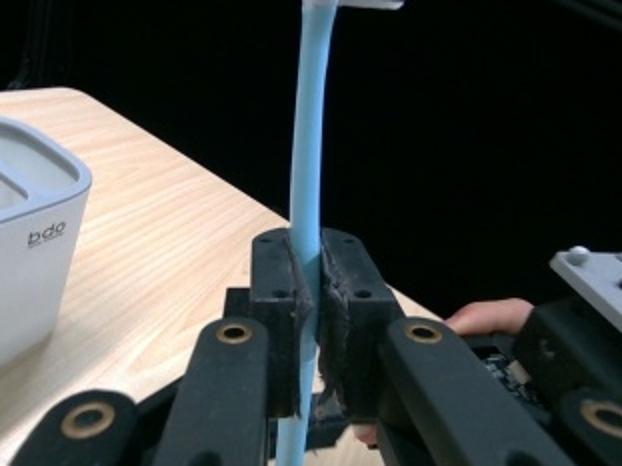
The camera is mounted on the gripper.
Estimate the distance from the camera to the point at (3, 241). [inches] 6.5 inches
How far away does the point at (571, 233) sit from the point where this was shot (inches)? 26.4 inches
Measure the straight-line distance from the point at (179, 341) to the point at (169, 355). [inches] 0.6 inches
How far is the point at (571, 233) away from the point at (133, 221) (inches)? 24.2 inches
depth of the point at (179, 341)
[inches] 11.5 inches
